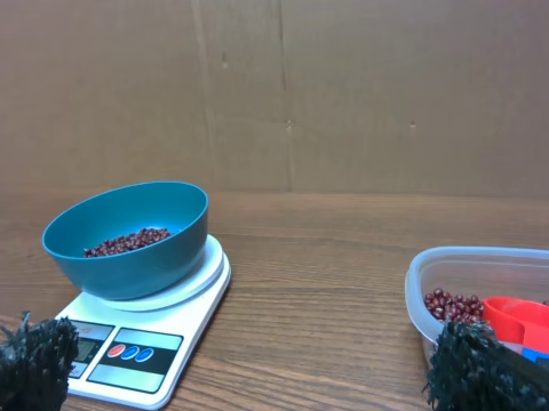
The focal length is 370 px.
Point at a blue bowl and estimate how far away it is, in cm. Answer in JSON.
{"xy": [161, 204], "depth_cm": 47.0}
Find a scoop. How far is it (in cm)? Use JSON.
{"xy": [532, 324], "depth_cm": 24.3}
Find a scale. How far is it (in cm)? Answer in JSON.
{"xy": [141, 332], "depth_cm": 33.9}
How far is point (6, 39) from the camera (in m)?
0.699
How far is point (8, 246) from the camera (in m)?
0.573
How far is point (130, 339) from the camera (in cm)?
33.2
